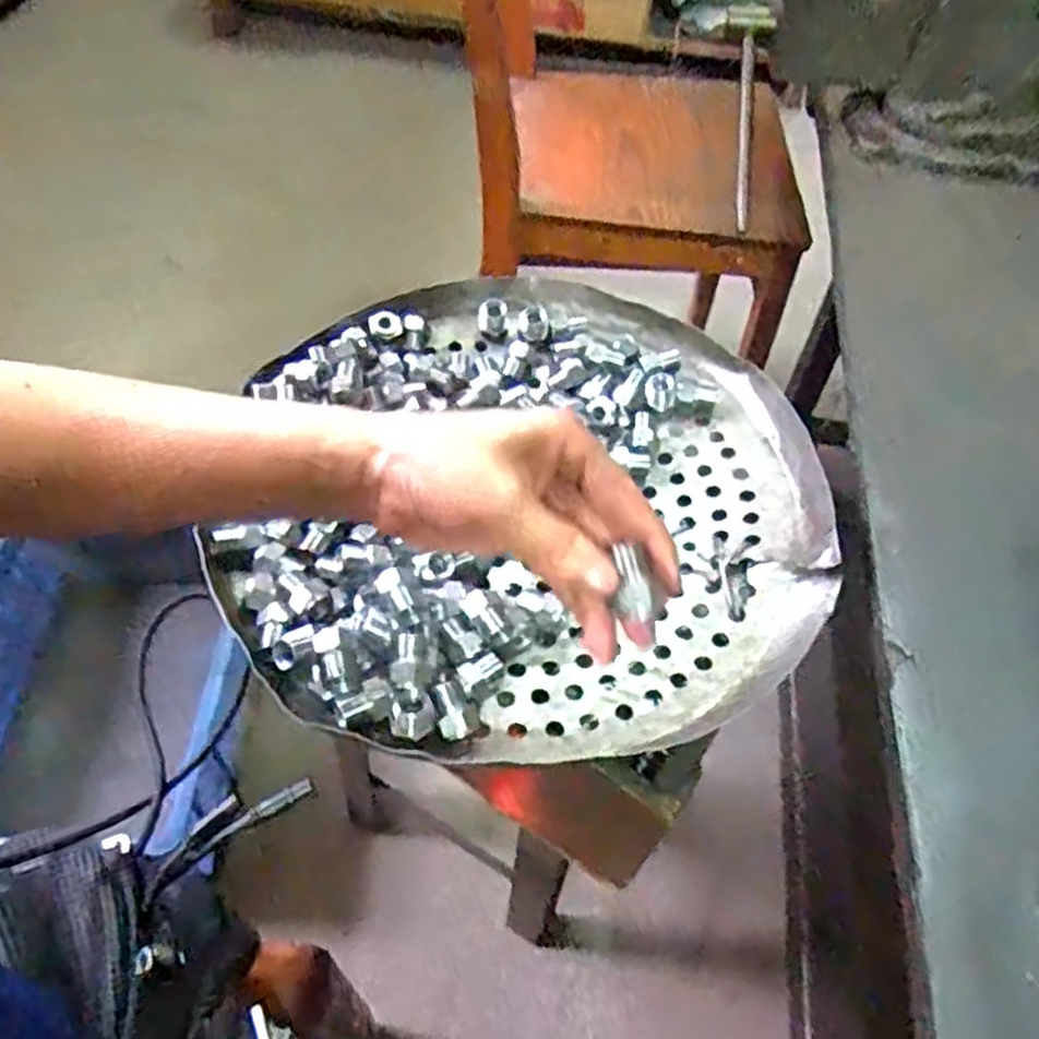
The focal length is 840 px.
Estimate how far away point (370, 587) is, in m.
0.531
